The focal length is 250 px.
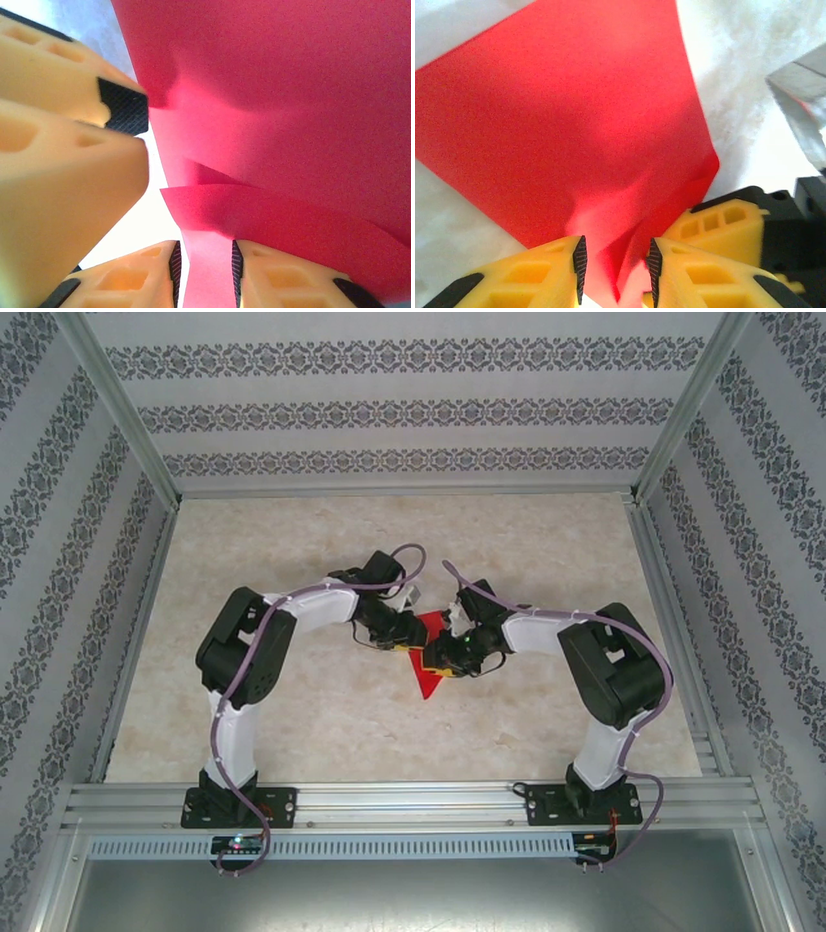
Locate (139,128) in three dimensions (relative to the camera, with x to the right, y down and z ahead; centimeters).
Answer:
(-2.3, -1.0, 8.9)

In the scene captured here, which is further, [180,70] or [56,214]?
[180,70]

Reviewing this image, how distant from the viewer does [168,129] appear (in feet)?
0.320

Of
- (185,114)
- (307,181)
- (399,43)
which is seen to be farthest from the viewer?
(185,114)

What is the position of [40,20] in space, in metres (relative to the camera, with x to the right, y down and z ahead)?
(-0.096, -0.079, 0.145)

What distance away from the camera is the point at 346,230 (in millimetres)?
62

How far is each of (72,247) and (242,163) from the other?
50 millimetres

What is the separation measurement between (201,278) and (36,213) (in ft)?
0.313

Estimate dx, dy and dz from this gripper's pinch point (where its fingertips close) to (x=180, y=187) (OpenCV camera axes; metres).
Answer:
(-0.010, -0.024, 0.003)

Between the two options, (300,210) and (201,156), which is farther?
(201,156)

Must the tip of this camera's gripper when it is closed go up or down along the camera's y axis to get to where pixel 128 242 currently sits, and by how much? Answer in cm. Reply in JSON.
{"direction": "down", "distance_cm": 2.5}

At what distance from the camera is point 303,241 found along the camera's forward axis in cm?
7.2

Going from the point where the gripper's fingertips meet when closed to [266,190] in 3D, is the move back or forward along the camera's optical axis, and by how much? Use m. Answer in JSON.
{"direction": "back", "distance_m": 0.018}

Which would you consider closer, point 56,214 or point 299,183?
point 56,214

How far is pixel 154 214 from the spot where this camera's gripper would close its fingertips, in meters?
0.049

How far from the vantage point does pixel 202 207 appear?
0.095 m

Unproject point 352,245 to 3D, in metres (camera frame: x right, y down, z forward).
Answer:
(0.036, 0.022, 0.062)

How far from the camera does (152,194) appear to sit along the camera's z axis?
12.6 cm

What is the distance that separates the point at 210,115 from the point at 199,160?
19 millimetres

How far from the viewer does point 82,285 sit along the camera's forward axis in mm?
62

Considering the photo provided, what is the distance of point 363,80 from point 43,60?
3.13 inches

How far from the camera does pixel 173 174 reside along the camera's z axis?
106 mm

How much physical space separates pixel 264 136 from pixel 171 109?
0.038m

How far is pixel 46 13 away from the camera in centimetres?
13.6

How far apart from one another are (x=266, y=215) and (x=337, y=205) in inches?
0.87

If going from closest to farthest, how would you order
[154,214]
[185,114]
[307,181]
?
[307,181] → [185,114] → [154,214]

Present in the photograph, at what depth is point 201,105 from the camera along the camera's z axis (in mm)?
81
